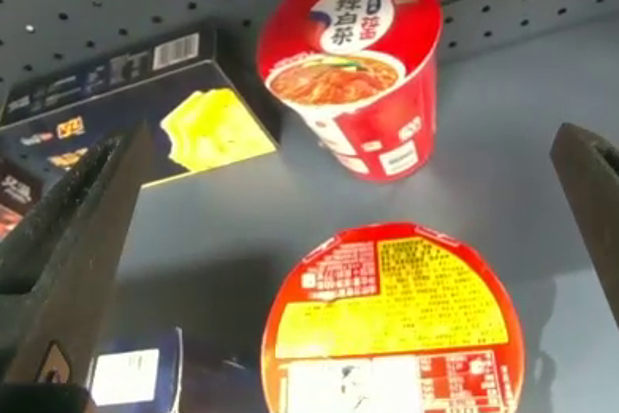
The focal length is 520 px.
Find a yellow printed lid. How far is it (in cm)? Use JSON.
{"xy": [393, 345], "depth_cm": 18.8}
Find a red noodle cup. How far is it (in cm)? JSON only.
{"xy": [347, 65], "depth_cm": 26.4}
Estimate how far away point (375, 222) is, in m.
0.332
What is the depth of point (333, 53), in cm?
27.3
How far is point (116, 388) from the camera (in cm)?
21.3
